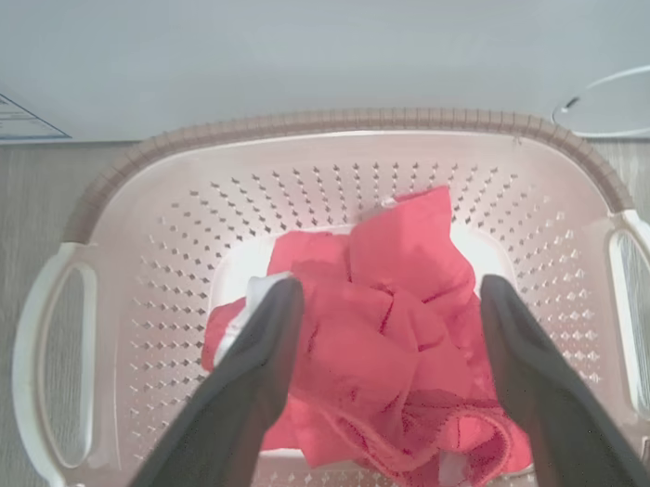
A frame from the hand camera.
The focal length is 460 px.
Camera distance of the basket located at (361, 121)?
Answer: around 10.3 inches
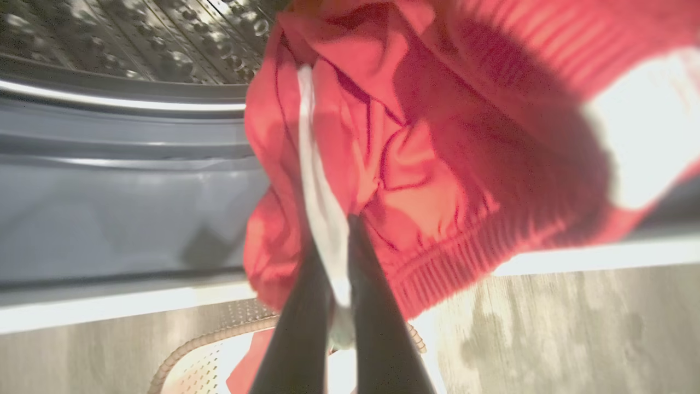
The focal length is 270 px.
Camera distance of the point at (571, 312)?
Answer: around 21.8 inches
